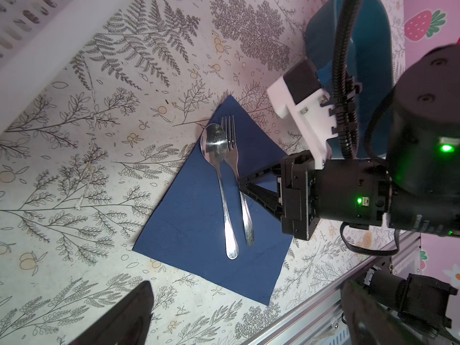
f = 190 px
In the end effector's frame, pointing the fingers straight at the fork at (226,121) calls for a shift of 2.5 cm to the left and 4.0 cm up.
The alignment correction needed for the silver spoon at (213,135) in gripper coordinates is 3.9 cm to the left and 2.9 cm up.
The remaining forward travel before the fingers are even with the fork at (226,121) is 19.3 cm.
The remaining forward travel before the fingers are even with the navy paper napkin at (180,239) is 11.2 cm.
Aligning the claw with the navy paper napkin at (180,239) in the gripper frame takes 7.6 cm to the left and 6.9 cm down.
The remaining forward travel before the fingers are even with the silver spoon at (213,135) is 16.9 cm.
